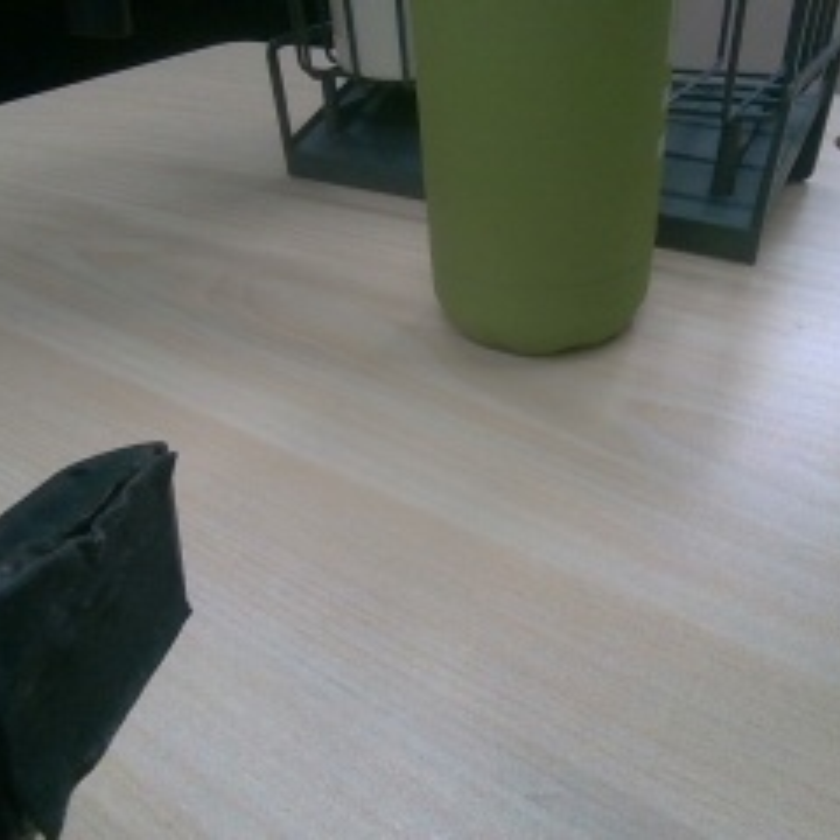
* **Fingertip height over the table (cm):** 6
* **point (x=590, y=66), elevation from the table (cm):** 8
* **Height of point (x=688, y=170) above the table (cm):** 2
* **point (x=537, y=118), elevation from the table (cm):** 7
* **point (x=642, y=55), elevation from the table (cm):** 8
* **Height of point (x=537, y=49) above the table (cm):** 9
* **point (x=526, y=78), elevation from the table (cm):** 8
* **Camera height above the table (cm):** 13
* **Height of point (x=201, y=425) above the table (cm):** 0
